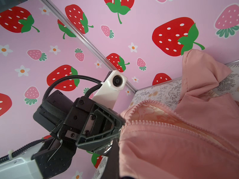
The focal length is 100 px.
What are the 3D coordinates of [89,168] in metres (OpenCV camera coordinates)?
(-0.188, 0.468, 0.649)

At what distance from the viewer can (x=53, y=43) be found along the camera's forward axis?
2.211ft

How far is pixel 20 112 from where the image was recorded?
21.32 inches

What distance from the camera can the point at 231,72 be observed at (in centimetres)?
35.8

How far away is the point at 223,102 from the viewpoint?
278 mm

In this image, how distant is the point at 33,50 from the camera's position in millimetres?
615

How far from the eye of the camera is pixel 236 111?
0.25 metres

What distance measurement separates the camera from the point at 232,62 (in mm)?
393

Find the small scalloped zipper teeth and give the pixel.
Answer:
[163, 124]

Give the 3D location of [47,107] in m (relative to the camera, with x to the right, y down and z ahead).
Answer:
(-0.135, 0.033, 0.192)

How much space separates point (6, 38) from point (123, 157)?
34.06 inches

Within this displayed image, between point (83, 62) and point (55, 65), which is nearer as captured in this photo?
point (55, 65)

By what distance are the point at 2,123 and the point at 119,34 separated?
0.75 metres

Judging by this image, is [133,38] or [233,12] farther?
[133,38]

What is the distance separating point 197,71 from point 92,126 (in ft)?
1.28

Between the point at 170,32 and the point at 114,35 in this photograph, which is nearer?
the point at 170,32

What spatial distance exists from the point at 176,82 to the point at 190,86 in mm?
194

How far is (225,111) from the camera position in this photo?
26.2 centimetres
